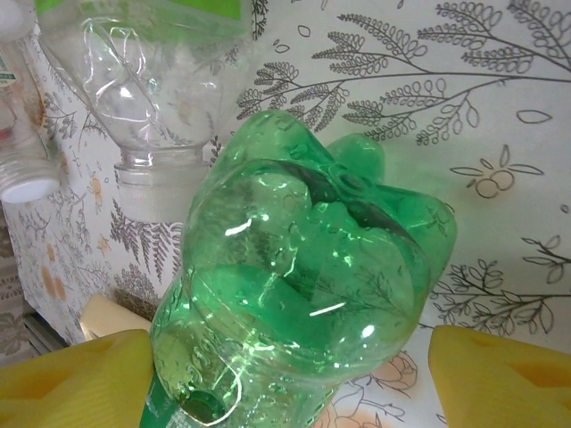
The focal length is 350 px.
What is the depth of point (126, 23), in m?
0.090
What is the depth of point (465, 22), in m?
0.083
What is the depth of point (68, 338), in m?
0.386
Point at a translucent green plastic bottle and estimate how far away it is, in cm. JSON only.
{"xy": [314, 262], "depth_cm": 6.9}
